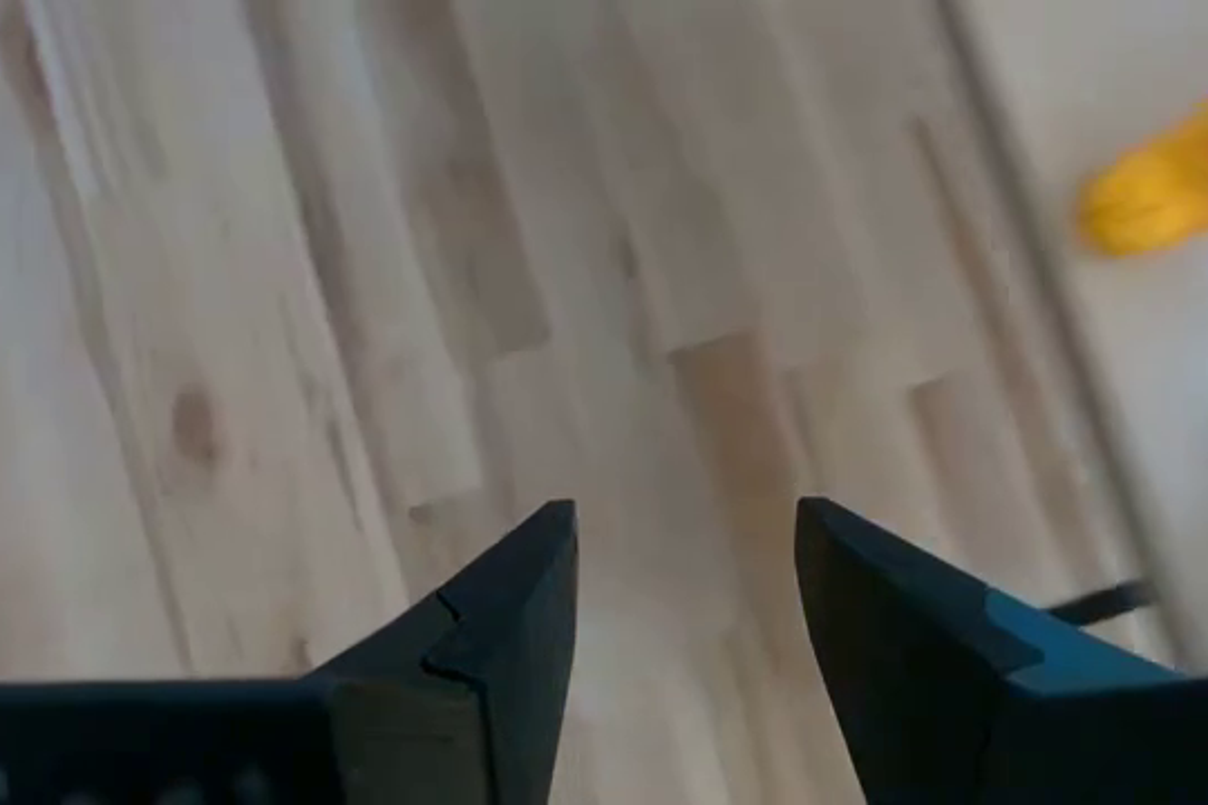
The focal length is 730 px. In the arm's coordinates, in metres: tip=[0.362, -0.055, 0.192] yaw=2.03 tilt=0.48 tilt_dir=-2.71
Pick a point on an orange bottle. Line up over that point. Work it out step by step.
Orange bottle: at (1139, 197)
Going straight down, the gripper lands at: (647, 505)
Error right in the image ≈ 0.209 m
Error up in the image ≈ 0.131 m
Image right, in the arm's axes = (cos(yaw), sin(yaw)) = (cos(2.03), sin(2.03)) = (-0.443, 0.896)
Image up, in the arm's axes = (-sin(yaw), cos(yaw)) = (-0.896, -0.443)
Move = error right · image right + error up · image up = 0.209 · (-0.443, 0.896) + 0.131 · (-0.896, -0.443) = (-0.210, 0.129) m
Target = tip + move = (0.362, -0.055) + (-0.210, 0.129) = (0.152, 0.074) m
Distance to move = √((-0.210)² + 0.129²) = 0.246 m
Lined up already (within 0.02 m)? 0.246 ≥ 0.02, so no
